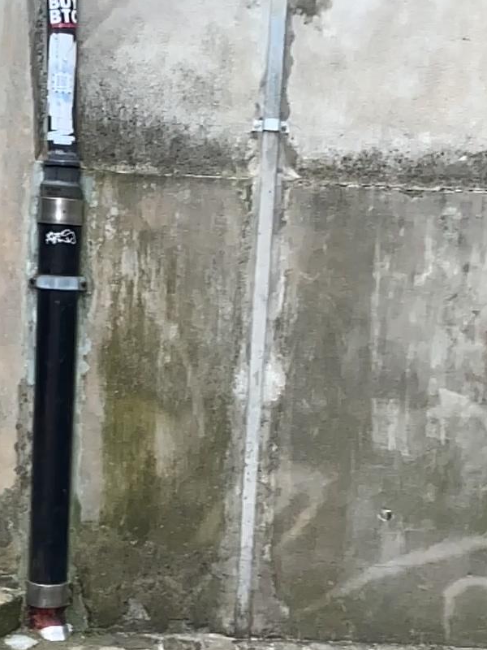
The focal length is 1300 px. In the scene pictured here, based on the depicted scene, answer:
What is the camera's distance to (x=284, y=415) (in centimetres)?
360

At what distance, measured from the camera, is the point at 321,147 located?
3587mm

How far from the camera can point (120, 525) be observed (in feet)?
11.8

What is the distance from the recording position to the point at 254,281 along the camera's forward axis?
11.7 feet

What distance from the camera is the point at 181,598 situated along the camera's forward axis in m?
3.60

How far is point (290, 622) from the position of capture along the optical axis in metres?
3.62

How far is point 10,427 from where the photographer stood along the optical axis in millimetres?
3558

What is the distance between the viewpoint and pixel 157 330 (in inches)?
140

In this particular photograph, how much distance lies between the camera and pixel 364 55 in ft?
11.8
